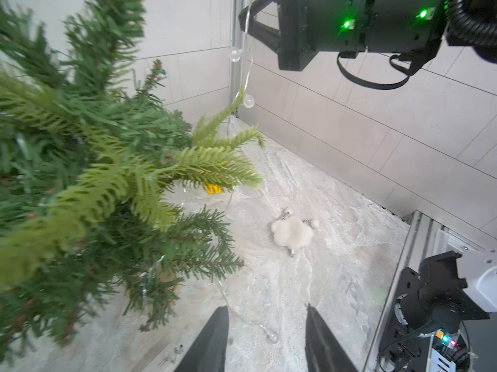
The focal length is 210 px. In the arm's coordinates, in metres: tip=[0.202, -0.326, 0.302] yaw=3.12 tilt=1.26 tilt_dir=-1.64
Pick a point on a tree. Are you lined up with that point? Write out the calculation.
Tree: at (65, 106)
Spot straight below the gripper: below the picture
Offset right in the picture ~ -0.124 m
Offset up in the picture ~ 0.088 m
Picture right, in the arm's axes = (cos(yaw), sin(yaw)) = (cos(3.12), sin(3.12)) = (-1.000, 0.022)
Picture up, in the arm's axes = (-sin(yaw), cos(yaw)) = (-0.022, -1.000)
Move = offset right * picture right + offset up * picture up = -0.124 * (-1.000, 0.022) + 0.088 * (-0.022, -1.000) = (0.122, -0.091) m
New position = tip + move = (0.202, -0.326) + (0.122, -0.091) = (0.324, -0.417) m
Distance to move = sqrt(0.122**2 + (-0.091)**2) = 0.152 m
Lined up (within 0.02 m)? 0.152 >= 0.02, so no
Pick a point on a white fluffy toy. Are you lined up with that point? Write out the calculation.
White fluffy toy: at (290, 229)
Spot straight below the gripper: below the picture
Offset right in the picture ~ 0.094 m
Offset up in the picture ~ 0.244 m
Picture right, in the arm's axes = (cos(yaw), sin(yaw)) = (cos(3.12), sin(3.12)) = (-1.000, 0.022)
Picture up, in the arm's axes = (-sin(yaw), cos(yaw)) = (-0.022, -1.000)
Move = offset right * picture right + offset up * picture up = 0.094 * (-1.000, 0.022) + 0.244 * (-0.022, -1.000) = (-0.099, -0.242) m
New position = tip + move = (0.202, -0.326) + (-0.099, -0.242) = (0.103, -0.568) m
Distance to move = sqrt((-0.099)**2 + (-0.242)**2) = 0.261 m
Lined up (within 0.02 m)? 0.261 >= 0.02, so no
